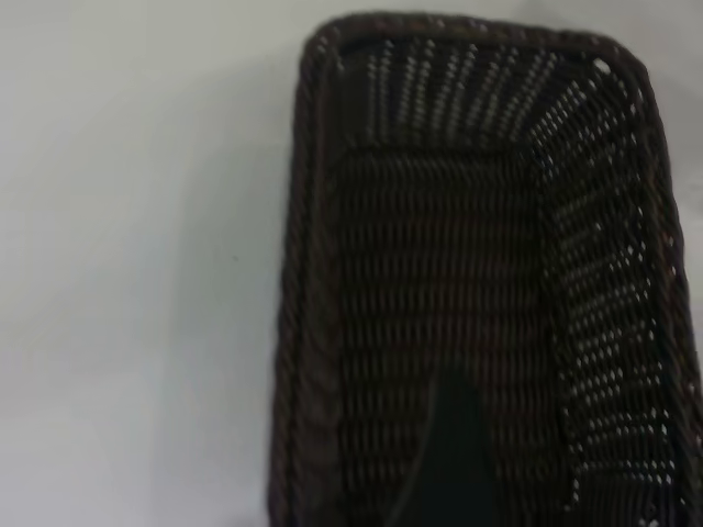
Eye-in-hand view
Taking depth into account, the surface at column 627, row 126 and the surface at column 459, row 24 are 117 mm apart.
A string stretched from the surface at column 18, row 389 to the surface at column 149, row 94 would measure 216 mm.
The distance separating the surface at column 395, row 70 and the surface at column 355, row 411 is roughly 214 mm.
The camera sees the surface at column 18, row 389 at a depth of 387 mm.
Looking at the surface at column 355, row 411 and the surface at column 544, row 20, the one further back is the surface at column 544, row 20.
